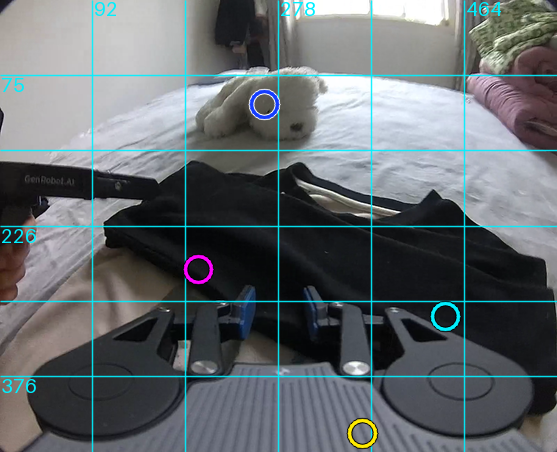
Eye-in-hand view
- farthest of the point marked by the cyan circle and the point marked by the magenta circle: The point marked by the magenta circle.
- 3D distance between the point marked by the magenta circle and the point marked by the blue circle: 31cm.
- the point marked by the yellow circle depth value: 4cm.
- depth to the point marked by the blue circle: 37cm.
